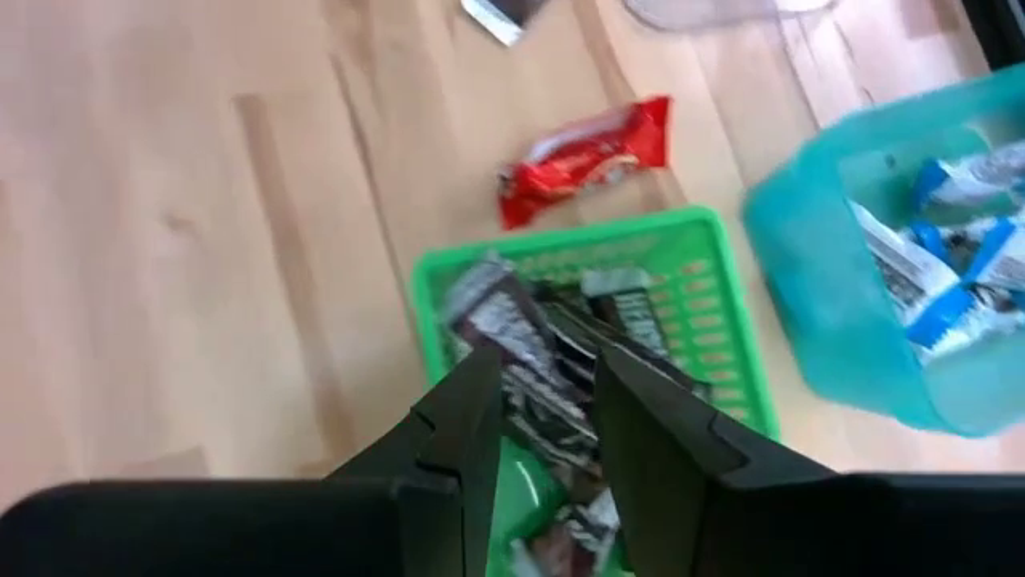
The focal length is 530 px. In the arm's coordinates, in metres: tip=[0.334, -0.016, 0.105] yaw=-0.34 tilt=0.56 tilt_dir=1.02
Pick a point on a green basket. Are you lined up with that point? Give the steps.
Green basket: at (675, 242)
Spot straight below the gripper: (518, 378)
Error right in the picture ≈ 0.063 m
Error up in the picture ≈ 0.052 m
Picture right, in the arm's axes = (cos(yaw), sin(yaw)) = (cos(-0.34), sin(-0.34)) = (0.943, -0.333)
Picture up, in the arm's axes = (-sin(yaw), cos(yaw)) = (0.333, 0.943)
Move = error right * picture right + error up * picture up = 0.063 * (0.943, -0.333) + 0.052 * (0.333, 0.943) = (0.077, 0.028) m
New position = tip + move = (0.334, -0.016) + (0.077, 0.028) = (0.411, 0.012) m
Length of the move = sqrt(0.077^2 + 0.028^2) = 0.082 m
Lined up (within 0.02 m)? 0.082 >= 0.02, so no
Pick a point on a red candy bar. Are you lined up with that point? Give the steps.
Red candy bar: at (582, 159)
Spot straight below the gripper: (518, 378)
Error right in the picture ≈ 0.032 m
Error up in the picture ≈ 0.093 m
Picture right, in the arm's axes = (cos(yaw), sin(yaw)) = (cos(-0.34), sin(-0.34)) = (0.943, -0.333)
Picture up, in the arm's axes = (-sin(yaw), cos(yaw)) = (0.333, 0.943)
Move = error right * picture right + error up * picture up = 0.032 * (0.943, -0.333) + 0.093 * (0.333, 0.943) = (0.061, 0.077) m
New position = tip + move = (0.334, -0.016) + (0.061, 0.077) = (0.395, 0.061) m
Length of the move = sqrt(0.061^2 + 0.077^2) = 0.098 m
Lined up (within 0.02 m)? 0.098 >= 0.02, so no
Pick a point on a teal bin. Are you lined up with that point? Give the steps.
Teal bin: at (958, 395)
Spot straight below the gripper: (518, 378)
Error right in the picture ≈ 0.185 m
Error up in the picture ≈ -0.005 m
Picture right, in the arm's axes = (cos(yaw), sin(yaw)) = (cos(-0.34), sin(-0.34)) = (0.943, -0.333)
Picture up, in the arm's axes = (-sin(yaw), cos(yaw)) = (0.333, 0.943)
Move = error right * picture right + error up * picture up = 0.185 * (0.943, -0.333) + (-0.005) * (0.333, 0.943) = (0.173, -0.066) m
New position = tip + move = (0.334, -0.016) + (0.173, -0.066) = (0.507, -0.082) m
Length of the move = sqrt(0.173^2 + (-0.066)^2) = 0.185 m
Lined up (within 0.02 m)? 0.185 >= 0.02, so no
